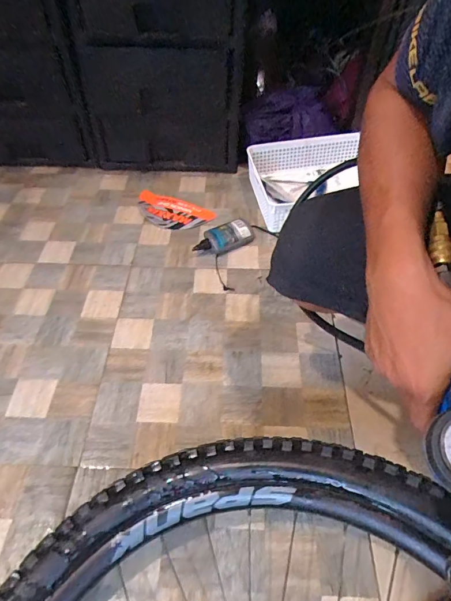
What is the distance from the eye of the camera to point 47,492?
0.534 meters

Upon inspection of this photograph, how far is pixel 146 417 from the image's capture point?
601 millimetres

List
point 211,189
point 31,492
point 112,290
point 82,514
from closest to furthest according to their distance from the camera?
point 82,514, point 31,492, point 112,290, point 211,189

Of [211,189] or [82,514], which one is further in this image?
[211,189]

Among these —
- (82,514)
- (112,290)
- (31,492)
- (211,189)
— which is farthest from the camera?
(211,189)

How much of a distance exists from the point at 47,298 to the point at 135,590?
513 millimetres

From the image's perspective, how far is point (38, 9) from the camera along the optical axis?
70.0cm

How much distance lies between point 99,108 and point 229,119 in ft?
1.090

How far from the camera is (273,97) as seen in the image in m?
0.907

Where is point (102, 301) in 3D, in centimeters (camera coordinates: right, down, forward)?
(-23.7, 0.2, 74.4)

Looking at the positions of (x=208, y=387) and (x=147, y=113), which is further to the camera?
(x=147, y=113)

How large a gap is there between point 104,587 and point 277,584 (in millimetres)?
207

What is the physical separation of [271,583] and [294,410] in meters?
0.227

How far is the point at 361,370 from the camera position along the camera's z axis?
65.2 cm

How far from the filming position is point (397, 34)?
2.770 ft

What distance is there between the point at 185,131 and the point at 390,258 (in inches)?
32.45

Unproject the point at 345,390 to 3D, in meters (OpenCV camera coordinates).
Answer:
(0.196, 0.147, 0.629)

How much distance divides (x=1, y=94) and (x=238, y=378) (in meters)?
0.872

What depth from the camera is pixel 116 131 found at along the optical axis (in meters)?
0.999

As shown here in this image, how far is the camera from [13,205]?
3.023ft

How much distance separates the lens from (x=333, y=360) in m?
0.662

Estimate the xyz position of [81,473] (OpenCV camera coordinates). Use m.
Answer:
(-0.205, 0.245, 0.548)

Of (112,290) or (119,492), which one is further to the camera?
(112,290)
